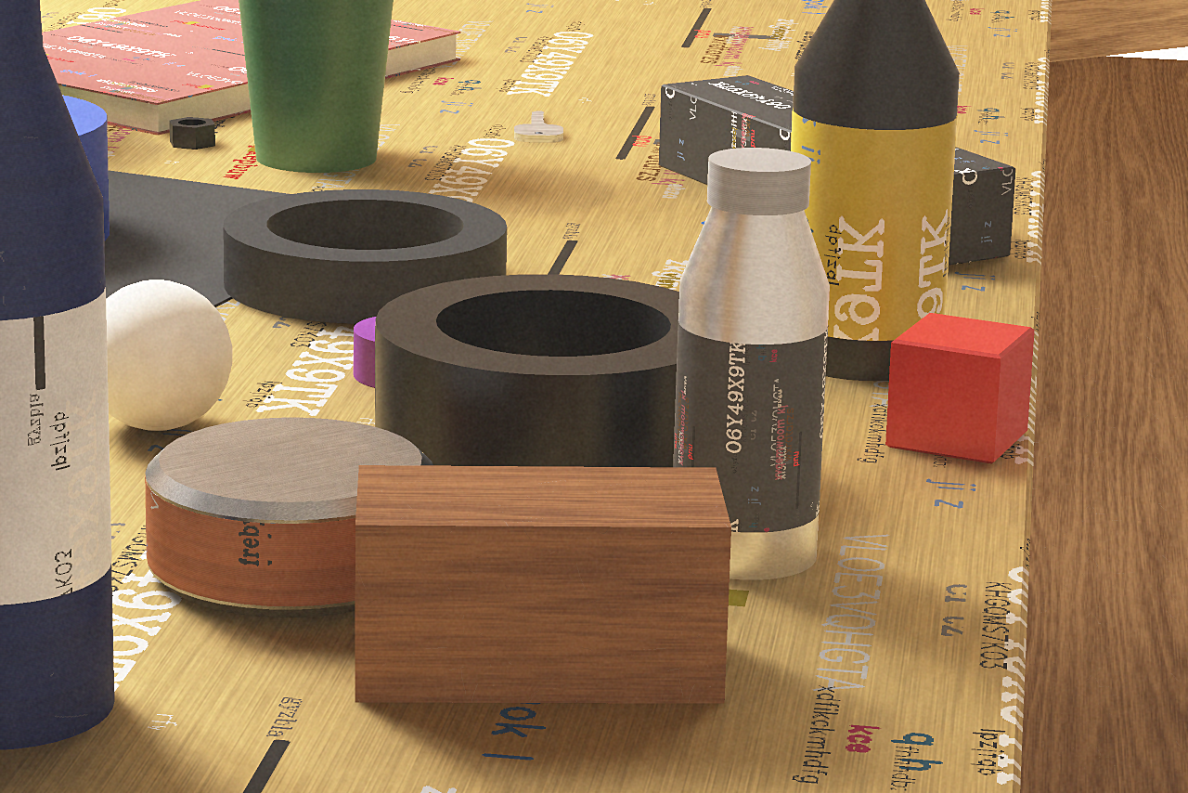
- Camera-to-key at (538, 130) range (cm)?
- 150.3 cm
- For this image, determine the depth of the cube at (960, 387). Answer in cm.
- 106.8 cm
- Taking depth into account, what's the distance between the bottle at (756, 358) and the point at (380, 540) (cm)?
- 14.4 cm
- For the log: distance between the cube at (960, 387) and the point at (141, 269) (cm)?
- 36.2 cm
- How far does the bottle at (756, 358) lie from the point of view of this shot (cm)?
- 94.3 cm
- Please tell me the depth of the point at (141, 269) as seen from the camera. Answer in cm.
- 126.8 cm
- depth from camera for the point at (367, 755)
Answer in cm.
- 83.6 cm
